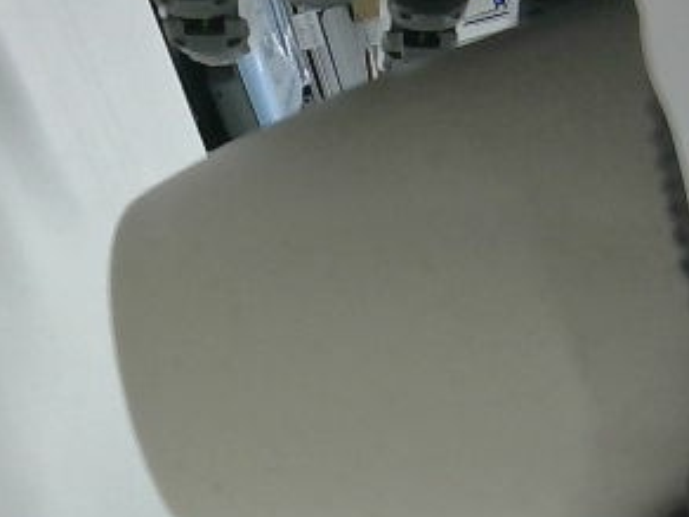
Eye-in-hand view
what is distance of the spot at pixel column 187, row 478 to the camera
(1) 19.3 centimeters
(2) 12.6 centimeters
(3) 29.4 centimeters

(2)

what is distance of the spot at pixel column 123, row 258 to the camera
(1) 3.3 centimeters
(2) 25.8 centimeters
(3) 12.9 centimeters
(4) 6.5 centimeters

(3)

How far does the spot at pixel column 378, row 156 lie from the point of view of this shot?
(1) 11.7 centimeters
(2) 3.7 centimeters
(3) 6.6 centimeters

(1)

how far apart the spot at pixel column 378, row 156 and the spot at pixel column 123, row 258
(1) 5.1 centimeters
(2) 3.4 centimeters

(2)

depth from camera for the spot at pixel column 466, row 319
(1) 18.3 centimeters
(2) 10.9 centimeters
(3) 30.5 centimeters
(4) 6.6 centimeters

(2)

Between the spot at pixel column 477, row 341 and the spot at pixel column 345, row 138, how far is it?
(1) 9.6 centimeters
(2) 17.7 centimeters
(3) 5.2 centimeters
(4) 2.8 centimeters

(4)

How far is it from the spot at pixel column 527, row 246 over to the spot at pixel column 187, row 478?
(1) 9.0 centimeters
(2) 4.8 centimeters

(2)

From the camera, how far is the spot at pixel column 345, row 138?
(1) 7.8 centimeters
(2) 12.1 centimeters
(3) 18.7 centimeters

(2)

